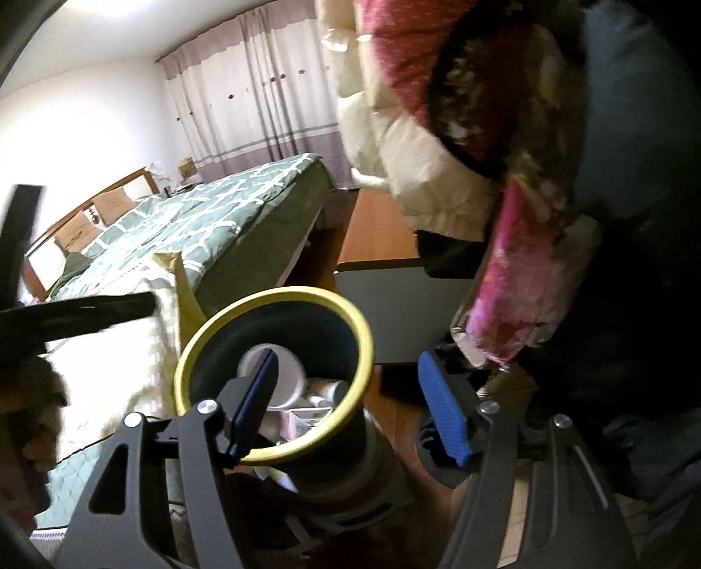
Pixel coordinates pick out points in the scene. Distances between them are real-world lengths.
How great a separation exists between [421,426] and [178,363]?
2.444 ft

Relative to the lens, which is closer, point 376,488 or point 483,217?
point 483,217

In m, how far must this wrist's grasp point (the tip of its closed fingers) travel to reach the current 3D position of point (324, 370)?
0.291

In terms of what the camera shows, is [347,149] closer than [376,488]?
Yes

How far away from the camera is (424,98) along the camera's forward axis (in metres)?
0.142

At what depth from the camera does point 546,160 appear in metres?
0.108

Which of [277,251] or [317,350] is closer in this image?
[317,350]

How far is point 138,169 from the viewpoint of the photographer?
87.50 inches

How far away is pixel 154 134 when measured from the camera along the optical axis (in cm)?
231.6

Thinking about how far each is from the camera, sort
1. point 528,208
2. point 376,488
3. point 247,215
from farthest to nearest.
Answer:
point 247,215
point 376,488
point 528,208

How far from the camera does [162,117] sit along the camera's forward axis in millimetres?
2369

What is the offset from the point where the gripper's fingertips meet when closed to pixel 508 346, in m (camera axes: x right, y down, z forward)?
(0.130, 0.012, 0.058)

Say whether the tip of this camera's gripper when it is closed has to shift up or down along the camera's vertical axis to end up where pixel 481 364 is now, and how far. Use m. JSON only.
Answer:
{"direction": "down", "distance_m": 0.046}

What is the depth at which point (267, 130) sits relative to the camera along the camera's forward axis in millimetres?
2595

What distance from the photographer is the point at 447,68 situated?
11.6 centimetres

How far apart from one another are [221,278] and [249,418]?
2.946 feet

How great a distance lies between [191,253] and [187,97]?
3113 millimetres

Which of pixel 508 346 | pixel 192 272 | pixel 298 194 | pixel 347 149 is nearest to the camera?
pixel 508 346

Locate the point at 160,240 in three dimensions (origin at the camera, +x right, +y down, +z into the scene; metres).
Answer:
(-0.961, -0.237, 1.124)

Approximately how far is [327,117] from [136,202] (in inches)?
87.17

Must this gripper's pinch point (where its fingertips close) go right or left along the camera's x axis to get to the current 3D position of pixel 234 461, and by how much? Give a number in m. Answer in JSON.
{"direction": "left", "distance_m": 0.032}

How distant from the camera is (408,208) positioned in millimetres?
247

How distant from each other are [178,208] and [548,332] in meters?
2.095

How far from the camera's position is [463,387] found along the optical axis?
84 mm

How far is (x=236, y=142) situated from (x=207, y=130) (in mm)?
485

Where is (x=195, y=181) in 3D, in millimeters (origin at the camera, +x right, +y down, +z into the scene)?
(-2037, -1411, 2990)

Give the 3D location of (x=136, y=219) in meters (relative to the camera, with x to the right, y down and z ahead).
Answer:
(-1.943, -0.626, 1.850)
